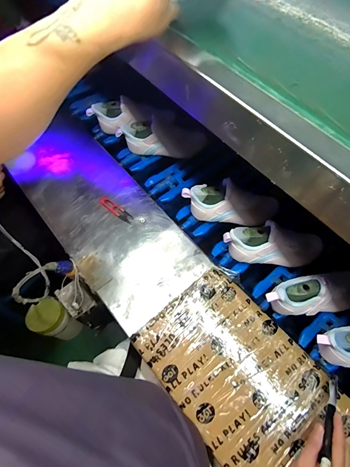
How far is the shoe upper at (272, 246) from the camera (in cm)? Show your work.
Edge pixels: (223, 239), (322, 247)
Actual size ≈ 23.2 cm
Size in pixels = √((322 − 223)² + (247 − 239)²) = 99 px
Focal length ≈ 280 px
Depth = focal length × actual size / size in pixels = 280 × 23.2 / 99 = 65.6 cm
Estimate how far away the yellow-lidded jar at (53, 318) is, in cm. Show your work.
Edge pixels: (32, 304), (68, 340)
Actual size ≈ 11.9 cm
Size in pixels = √((68 − 32)² + (340 − 304)²) = 51 px
Depth = focal length × actual size / size in pixels = 280 × 11.9 / 51 = 65.3 cm
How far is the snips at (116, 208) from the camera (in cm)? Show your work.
Edge pixels: (100, 199), (130, 220)
Actual size ≈ 9.0 cm
Size in pixels = √((130 − 100)² + (220 − 199)²) = 37 px
Depth = focal length × actual size / size in pixels = 280 × 9.0 / 37 = 68.1 cm
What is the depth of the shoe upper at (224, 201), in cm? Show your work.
Edge pixels: (181, 195), (279, 206)
Actual size ≈ 24.5 cm
Size in pixels = √((279 − 181)² + (206 − 195)²) = 99 px
Depth = focal length × actual size / size in pixels = 280 × 24.5 / 99 = 69.3 cm
